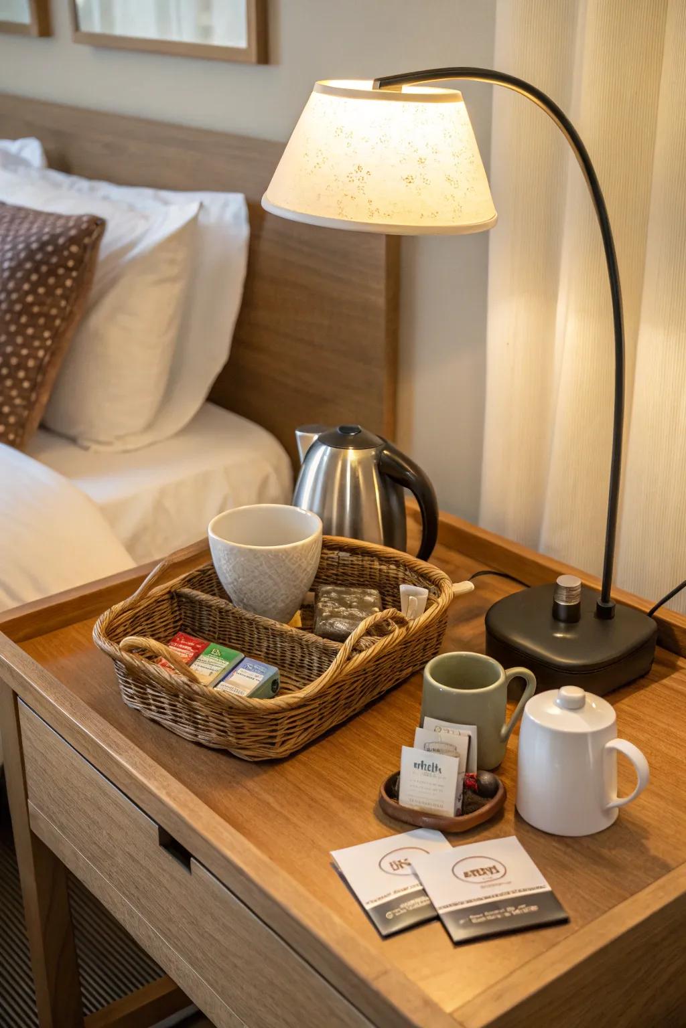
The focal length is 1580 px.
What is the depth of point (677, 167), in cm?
142.5
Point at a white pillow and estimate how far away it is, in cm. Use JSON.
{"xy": [201, 295], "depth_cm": 205.5}
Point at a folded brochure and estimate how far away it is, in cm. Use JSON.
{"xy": [486, 888], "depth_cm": 115.9}
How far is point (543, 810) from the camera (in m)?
1.21
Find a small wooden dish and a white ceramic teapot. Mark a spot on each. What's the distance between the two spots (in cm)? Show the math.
Small wooden dish: pixel (437, 818), depth ≈ 121.6 cm
White ceramic teapot: pixel (572, 763), depth ≈ 119.3 cm
Difference across the image ≈ 11.1 cm
Depth difference = 121.6 - 119.3 = 2.3 cm
Total distance = sqrt(difference across the image^2 + depth difference^2) = sqrt(11.1^2 + 2.3^2) = 11.3 cm
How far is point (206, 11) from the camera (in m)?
1.99
